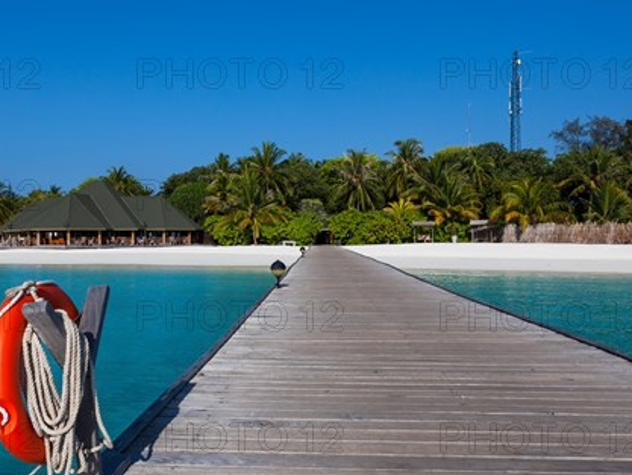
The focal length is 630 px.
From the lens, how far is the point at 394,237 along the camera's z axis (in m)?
44.4

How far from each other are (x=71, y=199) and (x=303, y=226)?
18.3 metres

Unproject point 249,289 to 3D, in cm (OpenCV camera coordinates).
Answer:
(-221, 170, 2093)

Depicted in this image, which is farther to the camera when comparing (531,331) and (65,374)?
(531,331)

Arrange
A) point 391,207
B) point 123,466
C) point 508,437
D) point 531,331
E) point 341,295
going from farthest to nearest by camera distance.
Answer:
point 391,207
point 341,295
point 531,331
point 508,437
point 123,466

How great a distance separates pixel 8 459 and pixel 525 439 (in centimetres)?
517

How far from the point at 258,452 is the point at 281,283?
35.1 feet

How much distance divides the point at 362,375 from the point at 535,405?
54.4 inches

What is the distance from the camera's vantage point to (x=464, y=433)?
3.71 metres

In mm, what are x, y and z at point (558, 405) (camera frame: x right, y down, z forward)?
(1627, 1130, 4382)

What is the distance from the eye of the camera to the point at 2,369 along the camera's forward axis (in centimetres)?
235

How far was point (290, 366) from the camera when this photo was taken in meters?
5.54

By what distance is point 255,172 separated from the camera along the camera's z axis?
48.9 meters

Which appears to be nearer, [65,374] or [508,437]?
[65,374]

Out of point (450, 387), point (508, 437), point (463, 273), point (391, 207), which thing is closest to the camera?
point (508, 437)

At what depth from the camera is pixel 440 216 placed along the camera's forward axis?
149 ft

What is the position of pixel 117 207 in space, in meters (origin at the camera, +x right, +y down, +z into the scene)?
(-15.77, -2.40, 49.68)

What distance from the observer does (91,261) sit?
3327cm

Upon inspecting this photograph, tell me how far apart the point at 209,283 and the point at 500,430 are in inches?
785

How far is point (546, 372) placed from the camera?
5.39 m

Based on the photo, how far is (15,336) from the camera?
2.40 meters

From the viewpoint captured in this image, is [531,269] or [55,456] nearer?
[55,456]

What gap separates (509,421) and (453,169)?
4717cm
